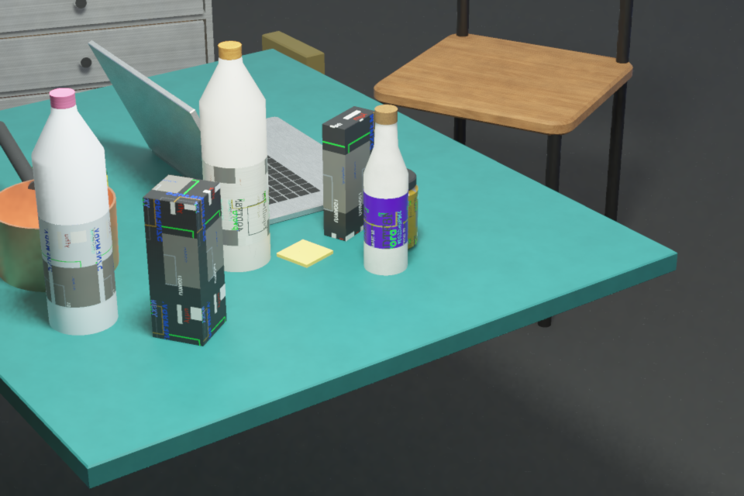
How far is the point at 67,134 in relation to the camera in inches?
73.59

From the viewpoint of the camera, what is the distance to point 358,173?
2.194m

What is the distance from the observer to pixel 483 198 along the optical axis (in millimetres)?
2344

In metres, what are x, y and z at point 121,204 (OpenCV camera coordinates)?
(-0.375, -0.066, 2.326)

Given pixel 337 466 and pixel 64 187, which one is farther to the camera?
pixel 337 466

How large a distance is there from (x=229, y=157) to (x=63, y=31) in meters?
1.394

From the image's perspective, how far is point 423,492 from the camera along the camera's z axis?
2.715 m

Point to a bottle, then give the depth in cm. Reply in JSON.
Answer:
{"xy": [74, 222], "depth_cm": 190.1}

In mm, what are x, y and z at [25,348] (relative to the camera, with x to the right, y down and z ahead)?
(-433, 125, 1942)

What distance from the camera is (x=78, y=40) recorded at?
3323 millimetres

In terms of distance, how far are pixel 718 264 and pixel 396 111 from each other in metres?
1.654

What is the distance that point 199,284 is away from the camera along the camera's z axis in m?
1.905

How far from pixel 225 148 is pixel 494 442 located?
3.394ft

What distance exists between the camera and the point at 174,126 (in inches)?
88.46

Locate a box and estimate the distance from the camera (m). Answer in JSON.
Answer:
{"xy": [346, 170], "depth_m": 2.163}

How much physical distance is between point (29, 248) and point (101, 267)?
0.153 m

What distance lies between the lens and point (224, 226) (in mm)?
2098

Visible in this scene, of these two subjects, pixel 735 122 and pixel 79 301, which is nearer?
pixel 79 301

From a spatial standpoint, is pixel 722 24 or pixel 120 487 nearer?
pixel 120 487
